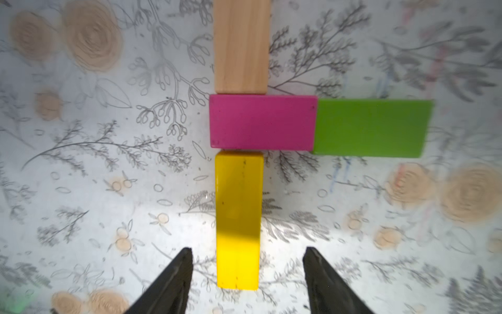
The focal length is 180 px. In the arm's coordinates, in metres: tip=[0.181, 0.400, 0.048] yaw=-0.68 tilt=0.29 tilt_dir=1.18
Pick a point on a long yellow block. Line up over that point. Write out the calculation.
Long yellow block: at (238, 217)
Where the gripper would land: (252, 233)
Error right in the image ≈ -0.010 m
Error up in the image ≈ 0.010 m
Image right, in the arm's axes = (cos(yaw), sin(yaw)) = (cos(-0.68), sin(-0.68)) = (0.778, -0.629)
Image up, in the arm's axes = (-sin(yaw), cos(yaw)) = (0.629, 0.778)
Move = error right * image right + error up * image up = -0.010 * (0.778, -0.629) + 0.010 * (0.629, 0.778) = (-0.001, 0.014) m
Goal = tip + move = (0.181, 0.400) + (-0.001, 0.014) = (0.180, 0.414) m
Length of the move = sqrt((-0.001)^2 + 0.014^2) = 0.014 m
Lined up before moving (within 0.02 m)? 0.014 < 0.02, so yes
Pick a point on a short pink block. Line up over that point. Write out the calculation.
Short pink block: at (262, 122)
Where the gripper would land: (252, 233)
Error right in the image ≈ 0.004 m
Error up in the image ≈ 0.066 m
Image right, in the arm's axes = (cos(yaw), sin(yaw)) = (cos(-0.68), sin(-0.68)) = (0.778, -0.629)
Image up, in the arm's axes = (-sin(yaw), cos(yaw)) = (0.629, 0.778)
Move = error right * image right + error up * image up = 0.004 * (0.778, -0.629) + 0.066 * (0.629, 0.778) = (0.045, 0.049) m
Goal = tip + move = (0.181, 0.400) + (0.045, 0.049) = (0.226, 0.449) m
Length of the move = sqrt(0.045^2 + 0.049^2) = 0.067 m
Lined up before moving (within 0.02 m)? 0.067 >= 0.02, so no
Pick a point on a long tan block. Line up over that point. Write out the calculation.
Long tan block: at (241, 46)
Where the gripper would land: (252, 233)
Error right in the image ≈ -0.007 m
Error up in the image ≈ 0.104 m
Image right, in the arm's axes = (cos(yaw), sin(yaw)) = (cos(-0.68), sin(-0.68)) = (0.778, -0.629)
Image up, in the arm's axes = (-sin(yaw), cos(yaw)) = (0.629, 0.778)
Move = error right * image right + error up * image up = -0.007 * (0.778, -0.629) + 0.104 * (0.629, 0.778) = (0.060, 0.085) m
Goal = tip + move = (0.181, 0.400) + (0.060, 0.085) = (0.241, 0.485) m
Length of the move = sqrt(0.060^2 + 0.085^2) = 0.104 m
Lined up before moving (within 0.02 m)? 0.104 >= 0.02, so no
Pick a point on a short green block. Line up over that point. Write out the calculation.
Short green block: at (371, 127)
Where the gripper would land: (252, 233)
Error right in the image ≈ 0.065 m
Error up in the image ≈ 0.064 m
Image right, in the arm's axes = (cos(yaw), sin(yaw)) = (cos(-0.68), sin(-0.68)) = (0.778, -0.629)
Image up, in the arm's axes = (-sin(yaw), cos(yaw)) = (0.629, 0.778)
Move = error right * image right + error up * image up = 0.065 * (0.778, -0.629) + 0.064 * (0.629, 0.778) = (0.091, 0.009) m
Goal = tip + move = (0.181, 0.400) + (0.091, 0.009) = (0.272, 0.409) m
Length of the move = sqrt(0.091^2 + 0.009^2) = 0.091 m
Lined up before moving (within 0.02 m)? 0.091 >= 0.02, so no
